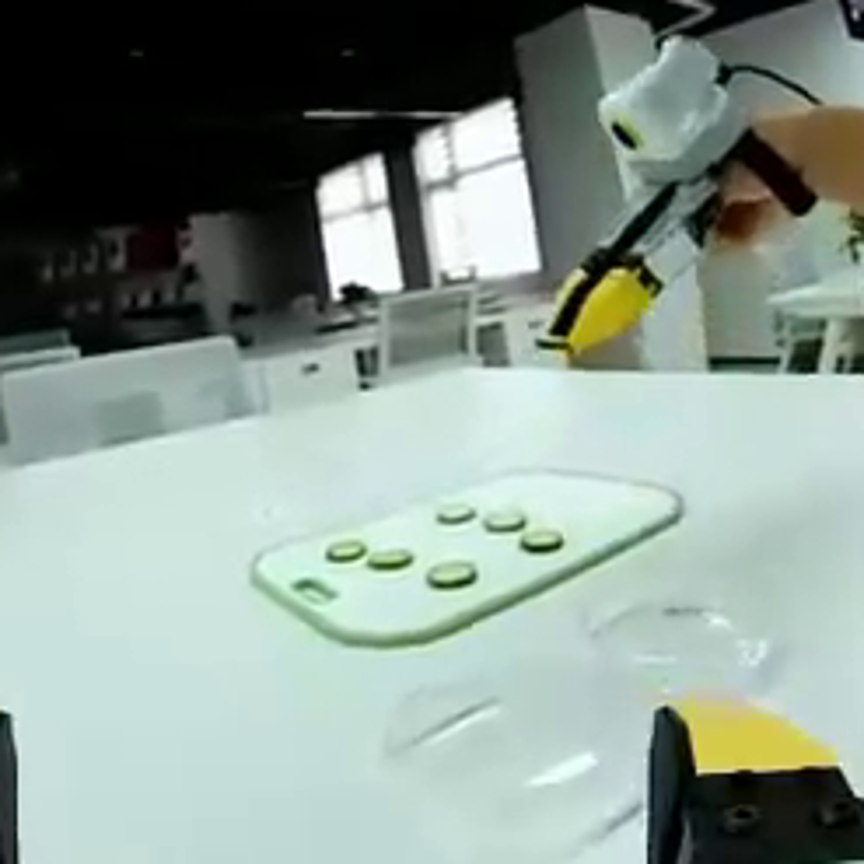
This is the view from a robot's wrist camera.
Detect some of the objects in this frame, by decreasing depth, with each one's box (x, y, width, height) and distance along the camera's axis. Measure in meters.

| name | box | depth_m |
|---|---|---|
| white chair | [378, 283, 101, 102] | 2.927 |
| white cutting board | [252, 472, 430, 175] | 0.454 |
| clear glass bowl | [584, 598, 193, 105] | 0.303 |
| clear glass bowl | [385, 654, 266, 210] | 0.245 |

